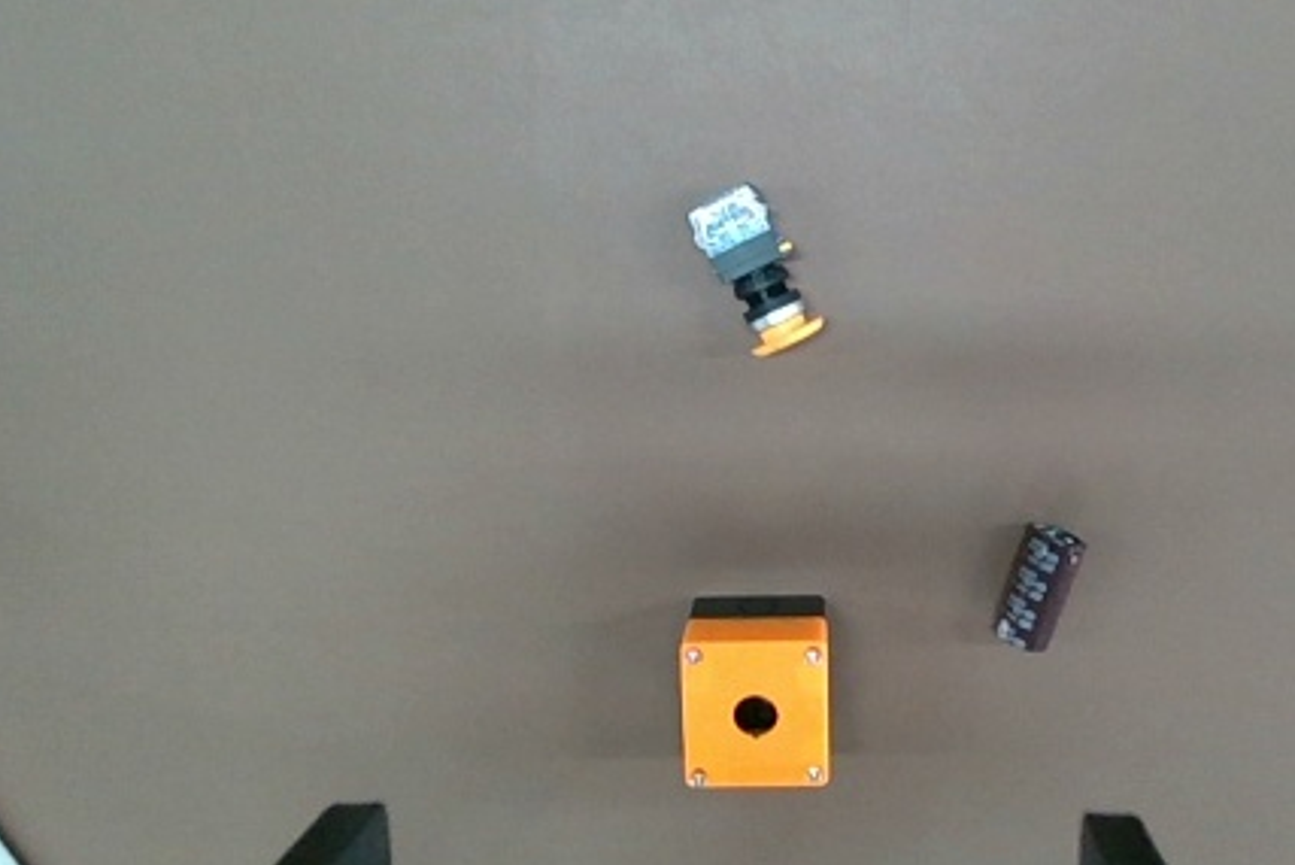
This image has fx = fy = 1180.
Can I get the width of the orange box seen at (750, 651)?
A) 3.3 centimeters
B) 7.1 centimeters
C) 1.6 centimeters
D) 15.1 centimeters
B
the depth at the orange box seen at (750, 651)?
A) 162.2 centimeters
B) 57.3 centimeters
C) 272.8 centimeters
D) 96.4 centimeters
B
